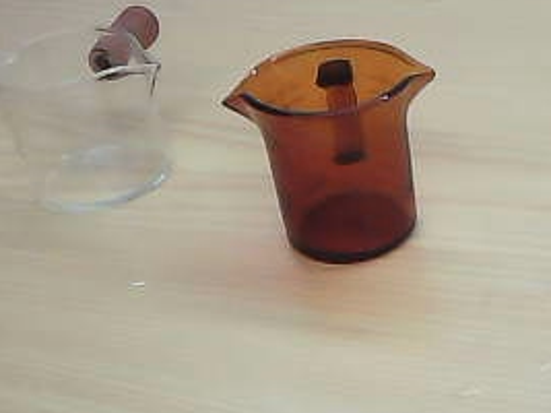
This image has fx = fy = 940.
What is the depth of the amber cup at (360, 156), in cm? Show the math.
True span ≈ 7.9 cm
Edges: (308, 43), (401, 243)
Span in the image = sqrt((401 - 308)^2 + (243 - 43)^2) = 221 px
Depth = focal length * true span / span in the image = 940 * 7.9 / 221 = 33.6 cm
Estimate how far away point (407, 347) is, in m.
0.296
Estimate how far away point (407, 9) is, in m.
0.516
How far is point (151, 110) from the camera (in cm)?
39.5
